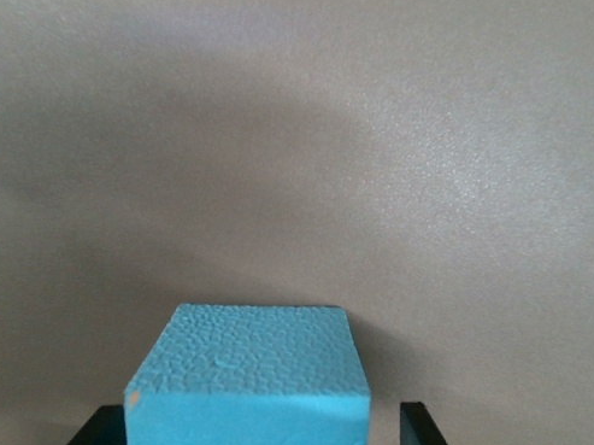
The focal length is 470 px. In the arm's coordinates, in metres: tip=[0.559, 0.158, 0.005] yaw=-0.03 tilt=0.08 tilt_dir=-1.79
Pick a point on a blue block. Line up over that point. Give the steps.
Blue block: pixel (247, 399)
Spot straight below the gripper: (263, 409)
Offset right in the image ≈ 0.000 m
Offset up in the image ≈ 0.033 m
Image right, in the arm's axes = (cos(yaw), sin(yaw)) = (cos(-0.03), sin(-0.03)) = (1.000, -0.030)
Image up, in the arm's axes = (-sin(yaw), cos(yaw)) = (0.030, 1.000)
Move = offset right × image right + offset up × image up = 0.000 × (1.000, -0.030) + 0.033 × (0.030, 1.000) = (0.001, 0.033) m
Target = tip + move = (0.559, 0.158) + (0.001, 0.033) = (0.560, 0.191) m
Length of the move = √(0.001² + 0.033²) = 0.033 m
Lined up before moving (within 0.02 m)? 0.033 ≥ 0.02, so no
